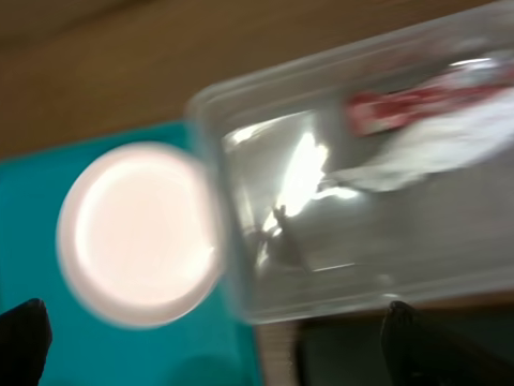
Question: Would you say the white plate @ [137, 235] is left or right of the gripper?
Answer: Left.

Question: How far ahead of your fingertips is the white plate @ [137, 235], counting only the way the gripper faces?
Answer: Looks like 236 mm.

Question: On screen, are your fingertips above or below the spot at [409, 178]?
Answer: In the photo, the fingertips are below the spot at [409, 178].

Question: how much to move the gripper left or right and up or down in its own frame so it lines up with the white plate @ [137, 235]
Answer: You'd move 81 mm left and 119 mm down.

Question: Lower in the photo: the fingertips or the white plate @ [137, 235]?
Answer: The fingertips are lower in the photo.

